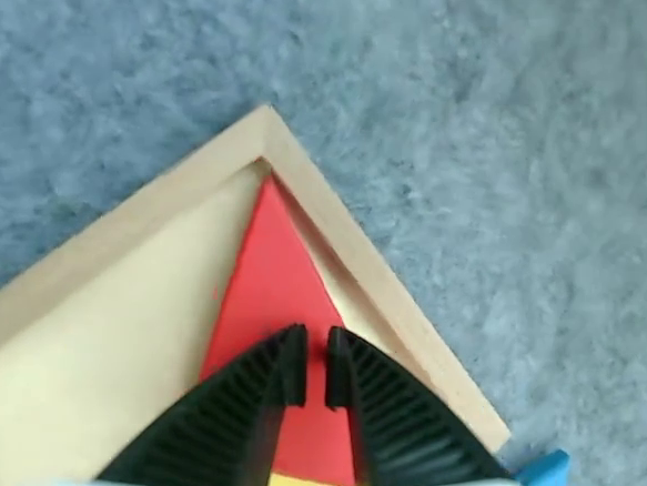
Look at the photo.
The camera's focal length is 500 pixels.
What is the depth value of pixel (234, 162)? -> I'd say 13.0 centimetres.
the depth at pixel (576, 47)? -> It's about 16.0 centimetres away.
For this image, determine the depth of pixel (578, 152). -> Roughly 16.2 centimetres from the viewpoint.
